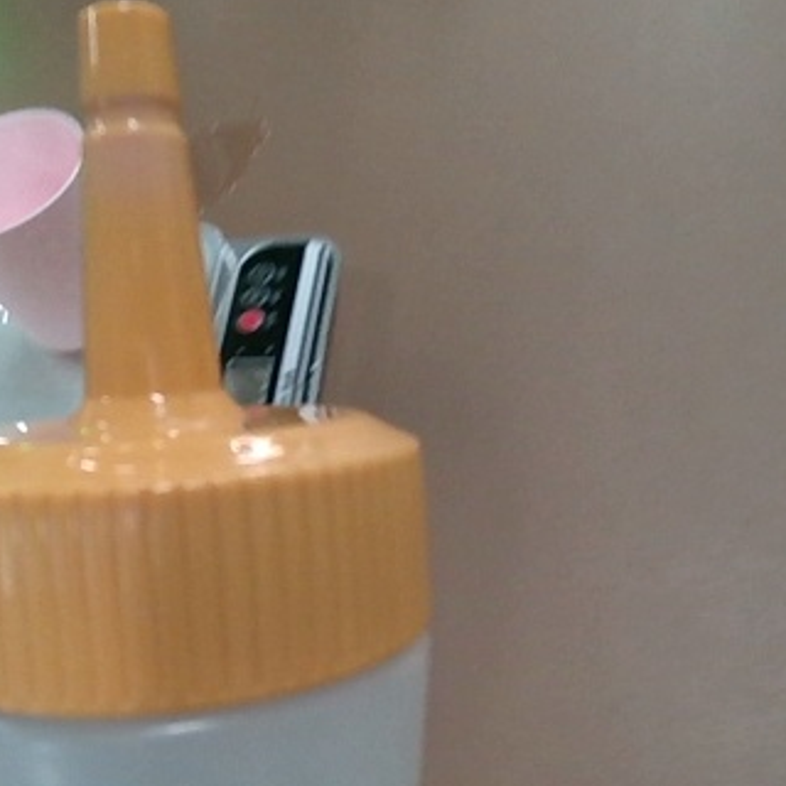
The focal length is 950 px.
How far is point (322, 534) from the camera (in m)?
0.09
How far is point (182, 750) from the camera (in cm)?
8.3
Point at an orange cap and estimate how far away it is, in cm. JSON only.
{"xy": [168, 551], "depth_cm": 8.0}
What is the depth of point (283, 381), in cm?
43.1
